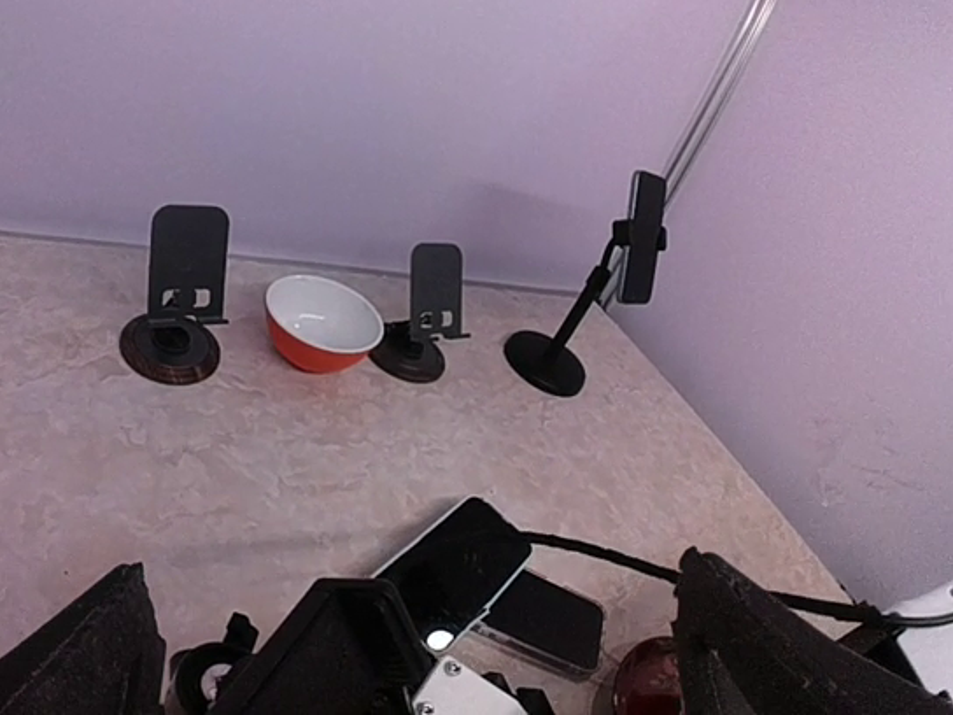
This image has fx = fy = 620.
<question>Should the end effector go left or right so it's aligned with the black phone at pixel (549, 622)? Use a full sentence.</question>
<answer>To reach the black phone at pixel (549, 622), the hand has to go right.</answer>
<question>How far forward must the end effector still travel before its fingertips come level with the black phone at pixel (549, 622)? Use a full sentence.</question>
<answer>Projected onto the approach axis, the distance from the fingertips to the black phone at pixel (549, 622) comes to 8.2 in.</answer>
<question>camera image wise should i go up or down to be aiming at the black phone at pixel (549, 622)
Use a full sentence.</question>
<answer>For pointing at the black phone at pixel (549, 622), the required shift in the wrist image is down.</answer>
